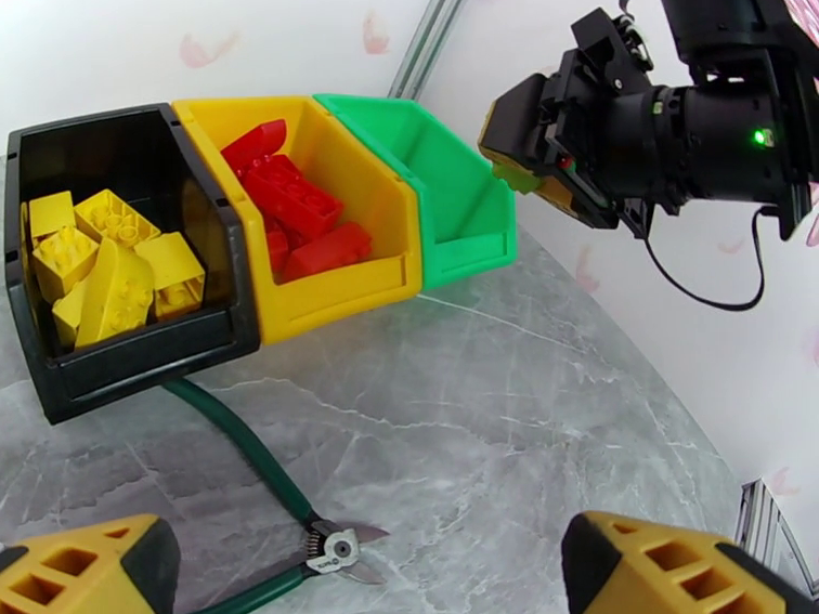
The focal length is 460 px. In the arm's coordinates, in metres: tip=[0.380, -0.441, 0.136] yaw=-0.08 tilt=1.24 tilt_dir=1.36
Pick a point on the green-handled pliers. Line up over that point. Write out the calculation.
Green-handled pliers: pixel (333, 543)
Going straight down, the gripper lands at: (284, 597)
Gap right in the image ~ 0.022 m
Gap up in the image ~ 0.030 m
Image right, in the arm's axes = (cos(yaw), sin(yaw)) = (cos(-0.08), sin(-0.08)) = (0.997, -0.080)
Image up, in the arm's axes = (-sin(yaw), cos(yaw)) = (0.080, 0.997)
Move = gap right * image right + gap up * image up = 0.022 * (0.997, -0.080) + 0.030 * (0.080, 0.997) = (0.024, 0.028) m
Target = tip + move = (0.380, -0.441) + (0.024, 0.028) = (0.404, -0.413) m
Distance to move = sqrt(0.024**2 + 0.028**2) = 0.037 m
Already lined up (within 0.02 m)? 0.037 >= 0.02, so no
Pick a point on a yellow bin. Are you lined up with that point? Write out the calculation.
Yellow bin: pixel (324, 149)
Going straight down, the gripper lands at: (284, 597)
Gap right in the image ~ -0.015 m, after correcting for the viewing angle (in raw pixels, the point is right of the landing spot)
Gap up in the image ~ 0.291 m
Image right, in the arm's axes = (cos(yaw), sin(yaw)) = (cos(-0.08), sin(-0.08)) = (0.997, -0.080)
Image up, in the arm's axes = (-sin(yaw), cos(yaw)) = (0.080, 0.997)
Move = gap right * image right + gap up * image up = -0.015 * (0.997, -0.080) + 0.291 * (0.080, 0.997) = (0.008, 0.291) m
Target = tip + move = (0.380, -0.441) + (0.008, 0.291) = (0.388, -0.150) m
Distance to move = sqrt(0.008**2 + 0.291**2) = 0.291 m
Lined up (within 0.02 m)? 0.291 >= 0.02, so no
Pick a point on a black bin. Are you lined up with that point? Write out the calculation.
Black bin: pixel (134, 152)
Going straight down, the gripper lands at: (284, 597)
Gap right in the image ~ -0.148 m
Gap up in the image ~ 0.239 m
Image right, in the arm's axes = (cos(yaw), sin(yaw)) = (cos(-0.08), sin(-0.08)) = (0.997, -0.080)
Image up, in the arm's axes = (-sin(yaw), cos(yaw)) = (0.080, 0.997)
Move = gap right * image right + gap up * image up = -0.148 * (0.997, -0.080) + 0.239 * (0.080, 0.997) = (-0.128, 0.250) m
Target = tip + move = (0.380, -0.441) + (-0.128, 0.250) = (0.252, -0.191) m
Distance to move = sqrt((-0.128)**2 + 0.250**2) = 0.281 m
Lined up (within 0.02 m)? 0.281 >= 0.02, so no
